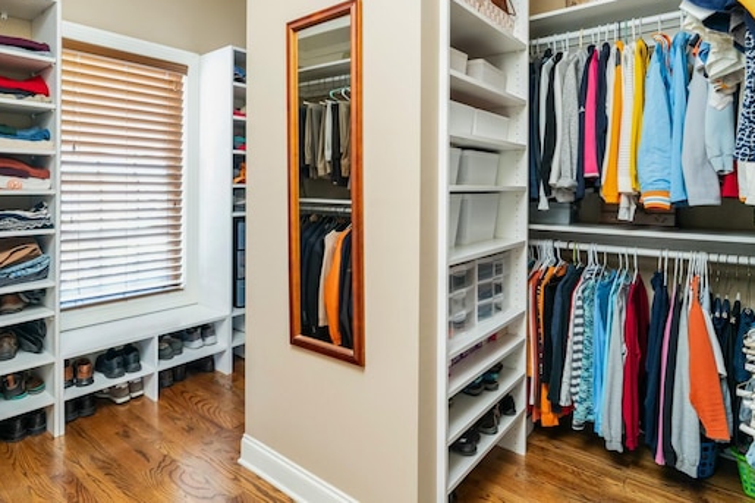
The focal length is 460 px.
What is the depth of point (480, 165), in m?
1.935
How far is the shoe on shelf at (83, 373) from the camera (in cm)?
236.9
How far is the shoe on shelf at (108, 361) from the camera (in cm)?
249.2
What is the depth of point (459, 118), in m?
1.676
